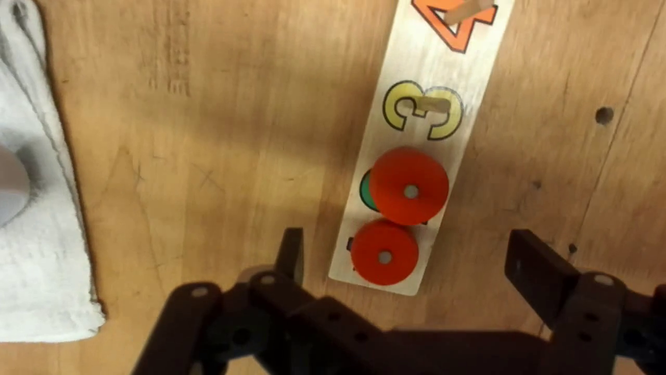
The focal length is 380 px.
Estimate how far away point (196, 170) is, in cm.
21.5
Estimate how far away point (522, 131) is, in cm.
20.8
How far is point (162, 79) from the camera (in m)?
0.202
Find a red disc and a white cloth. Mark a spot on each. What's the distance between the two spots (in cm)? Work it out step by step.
Red disc: at (385, 248), depth ≈ 20.2 cm
White cloth: at (49, 306), depth ≈ 22.9 cm
Difference across the image ≈ 20.1 cm
Depth difference = 22.9 - 20.2 = 2.7 cm
Distance = √(difference across the image² + depth difference²) = √(20.1² + 2.7²) = 20.3 cm
